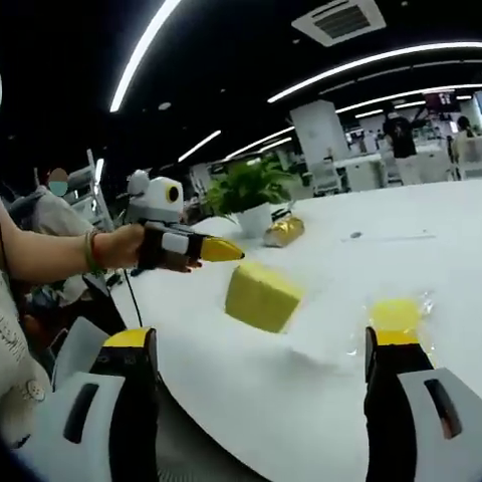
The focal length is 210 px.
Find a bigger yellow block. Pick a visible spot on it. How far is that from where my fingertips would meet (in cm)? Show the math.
Where the fingertips would meet: at (278, 324), depth ≈ 12.8 cm
Bigger yellow block: at (262, 295), depth ≈ 23.6 cm
Ahead = object depth - fingertip depth = 23.6 - 12.8 = 10.8 cm
Right of the fingertips ≈ -0.9 cm
Down from the fingertips ≈ 1.0 cm
Straight-line distance = √(ahead² + right² + down²) = √(10.8² + (-0.9)² + 1.0²) = 10.9 cm
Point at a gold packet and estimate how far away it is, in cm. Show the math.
Position in the image: (284, 231)
Edge pixels: (264, 244), (301, 221)
Apparent size = √((301 - 264)² + (244 - 221)²) = 44 px
Actual size ≈ 16.0 cm
Depth = focal length · actual size / apparent size = 210 · 16.0 / 44 = 76.4 cm
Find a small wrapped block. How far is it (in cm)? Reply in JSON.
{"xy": [395, 312], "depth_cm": 23.3}
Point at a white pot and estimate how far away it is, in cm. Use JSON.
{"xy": [254, 220], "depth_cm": 87.9}
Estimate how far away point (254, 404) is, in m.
0.22
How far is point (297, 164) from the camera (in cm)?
520.0
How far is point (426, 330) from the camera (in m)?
0.21
